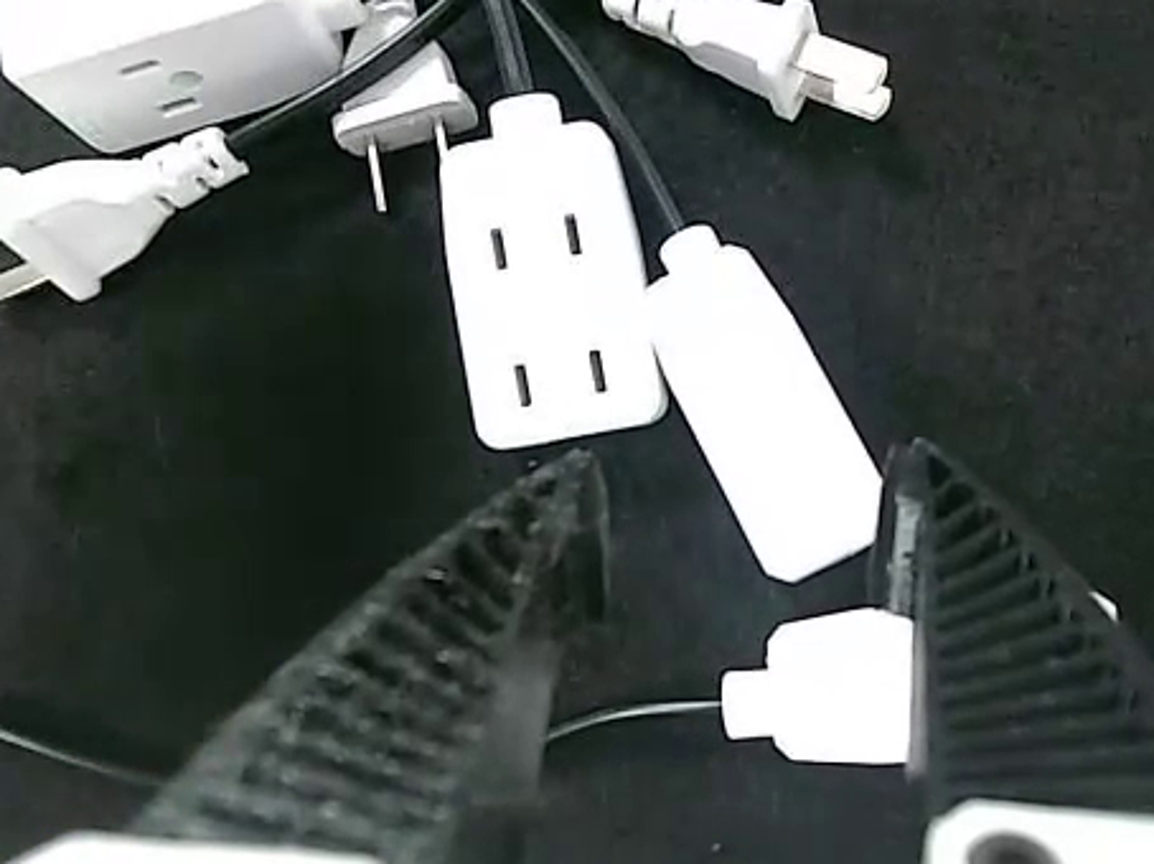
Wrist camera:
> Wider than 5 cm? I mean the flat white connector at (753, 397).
No.
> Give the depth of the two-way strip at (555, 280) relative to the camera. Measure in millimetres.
Close to 176 mm.
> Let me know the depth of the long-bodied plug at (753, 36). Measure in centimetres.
I'd say 18.6 cm.
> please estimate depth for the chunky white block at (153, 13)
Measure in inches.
7.3 in from the camera.
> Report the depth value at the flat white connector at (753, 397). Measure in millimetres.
The camera is 165 mm from the flat white connector at (753, 397).
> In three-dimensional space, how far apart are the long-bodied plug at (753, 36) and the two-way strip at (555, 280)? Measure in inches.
Close to 2.0 in.
